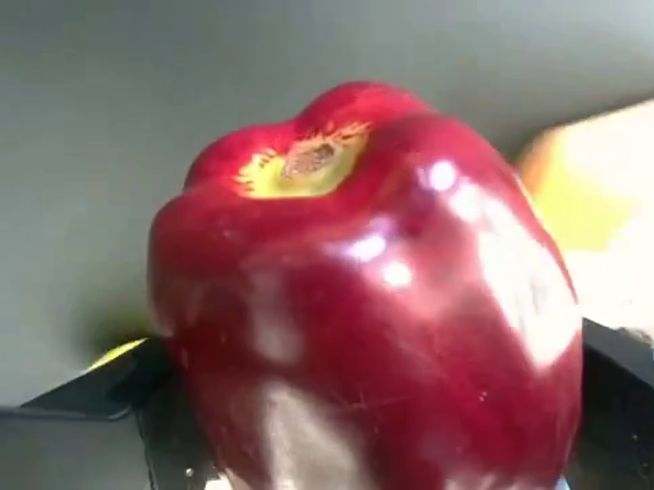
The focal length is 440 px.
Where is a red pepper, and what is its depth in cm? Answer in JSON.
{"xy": [368, 285], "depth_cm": 5.6}
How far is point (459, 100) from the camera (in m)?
0.241
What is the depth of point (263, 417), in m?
0.064
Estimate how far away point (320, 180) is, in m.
0.069
